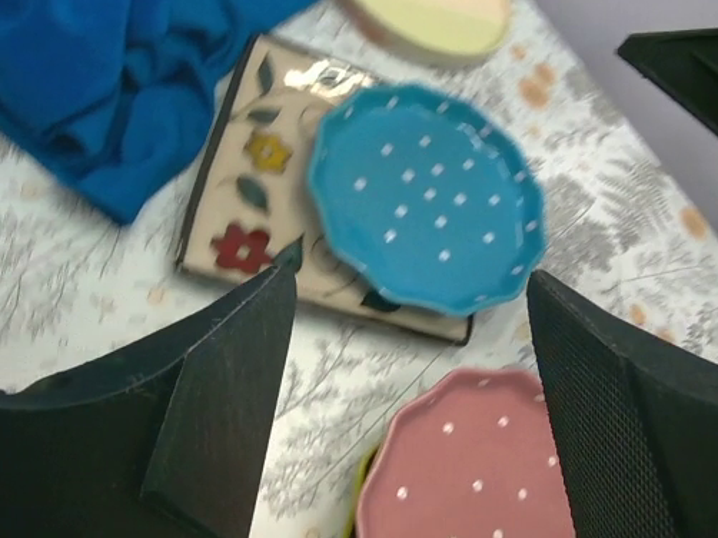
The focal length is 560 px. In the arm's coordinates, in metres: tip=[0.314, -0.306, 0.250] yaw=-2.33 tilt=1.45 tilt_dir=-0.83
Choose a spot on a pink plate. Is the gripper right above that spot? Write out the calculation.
Pink plate: at (466, 480)
Spot straight below the gripper: (221, 428)
Offset right in the image ≈ 0.146 m
Offset up in the image ≈ -0.023 m
Image right, in the arm's axes = (cos(yaw), sin(yaw)) = (cos(-2.33), sin(-2.33)) = (-0.688, -0.725)
Image up, in the arm's axes = (-sin(yaw), cos(yaw)) = (0.725, -0.688)
Move = offset right · image right + offset up · image up = 0.146 · (-0.688, -0.725) + (-0.023) · (0.725, -0.688) = (-0.117, -0.090) m
Target = tip + move = (0.314, -0.306) + (-0.117, -0.090) = (0.197, -0.396) m
Distance to move = √((-0.117)² + (-0.090)²) = 0.148 m
Lined up (within 0.02 m)? 0.148 ≥ 0.02, so no
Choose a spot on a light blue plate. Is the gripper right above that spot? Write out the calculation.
Light blue plate: at (431, 201)
Spot straight below the gripper: (221, 428)
Offset right in the image ≈ 0.122 m
Offset up in the image ≈ 0.174 m
Image right, in the arm's axes = (cos(yaw), sin(yaw)) = (cos(-2.33), sin(-2.33)) = (-0.688, -0.725)
Image up, in the arm's axes = (-sin(yaw), cos(yaw)) = (0.725, -0.688)
Move = offset right · image right + offset up · image up = 0.122 · (-0.688, -0.725) + 0.174 · (0.725, -0.688) = (0.042, -0.208) m
Target = tip + move = (0.314, -0.306) + (0.042, -0.208) = (0.356, -0.514) m
Distance to move = √(0.042² + (-0.208)²) = 0.212 m
Lined up (within 0.02 m)? 0.212 ≥ 0.02, so no
